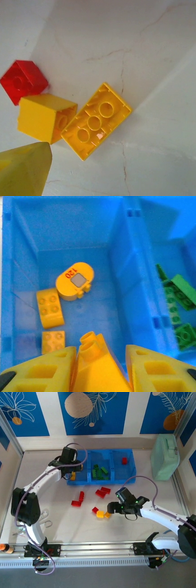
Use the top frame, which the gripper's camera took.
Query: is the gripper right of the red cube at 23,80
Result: yes
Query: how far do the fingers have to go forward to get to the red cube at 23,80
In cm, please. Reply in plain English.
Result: The approach depth from the fingertips to the red cube at 23,80 is about 7.8 cm.
